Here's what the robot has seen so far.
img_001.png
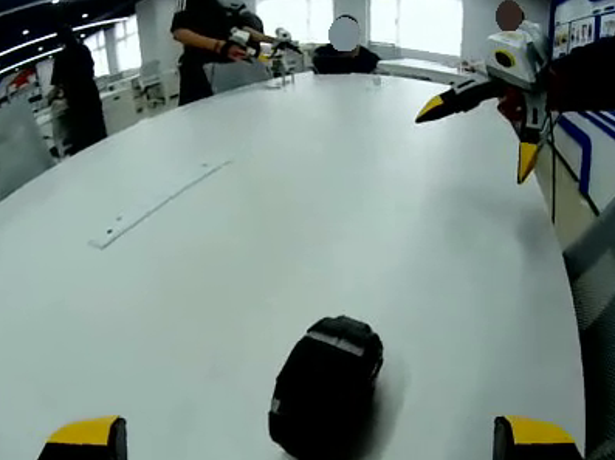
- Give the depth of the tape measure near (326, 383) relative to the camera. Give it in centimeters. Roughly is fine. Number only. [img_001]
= 15
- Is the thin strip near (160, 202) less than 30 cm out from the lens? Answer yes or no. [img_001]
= No.
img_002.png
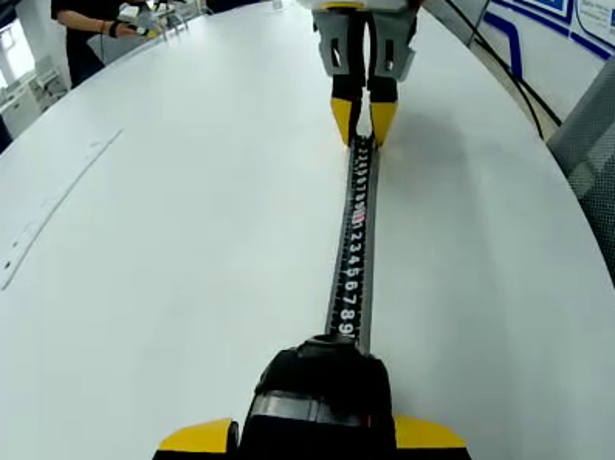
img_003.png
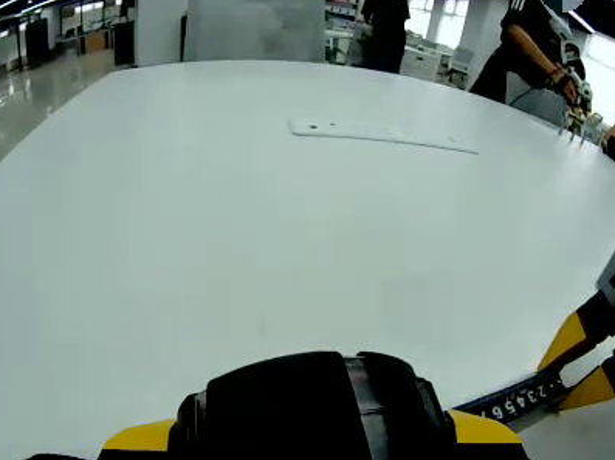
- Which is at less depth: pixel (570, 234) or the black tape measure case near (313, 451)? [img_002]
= black tape measure case near (313, 451)
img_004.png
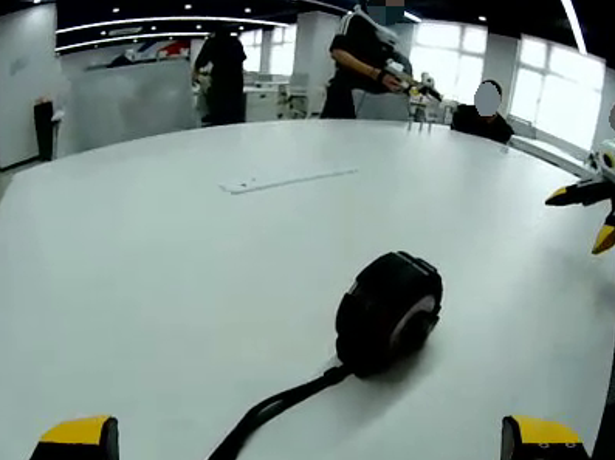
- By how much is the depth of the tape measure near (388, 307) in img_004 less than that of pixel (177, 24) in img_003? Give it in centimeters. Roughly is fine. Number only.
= 364
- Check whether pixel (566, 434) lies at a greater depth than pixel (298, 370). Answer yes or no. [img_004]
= No.
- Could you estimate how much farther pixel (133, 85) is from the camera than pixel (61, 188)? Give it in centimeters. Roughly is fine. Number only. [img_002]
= 27
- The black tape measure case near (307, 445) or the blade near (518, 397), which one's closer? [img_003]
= black tape measure case
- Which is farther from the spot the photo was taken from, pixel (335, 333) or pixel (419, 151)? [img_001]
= pixel (419, 151)
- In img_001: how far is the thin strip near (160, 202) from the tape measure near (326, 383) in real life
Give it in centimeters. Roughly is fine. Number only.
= 44
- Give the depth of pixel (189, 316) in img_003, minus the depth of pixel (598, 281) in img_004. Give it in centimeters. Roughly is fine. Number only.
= -22
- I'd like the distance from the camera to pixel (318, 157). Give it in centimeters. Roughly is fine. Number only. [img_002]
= 31
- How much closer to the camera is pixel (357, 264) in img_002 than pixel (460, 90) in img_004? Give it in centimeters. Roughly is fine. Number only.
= 495
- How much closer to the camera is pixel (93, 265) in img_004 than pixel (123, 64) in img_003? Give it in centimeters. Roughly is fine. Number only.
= 367
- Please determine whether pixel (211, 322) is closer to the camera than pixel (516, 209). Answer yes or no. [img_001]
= Yes.
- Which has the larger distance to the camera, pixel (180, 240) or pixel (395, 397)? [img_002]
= pixel (180, 240)
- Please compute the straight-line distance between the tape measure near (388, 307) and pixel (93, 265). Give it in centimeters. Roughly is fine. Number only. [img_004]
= 33
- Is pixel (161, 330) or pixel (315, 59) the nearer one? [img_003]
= pixel (161, 330)
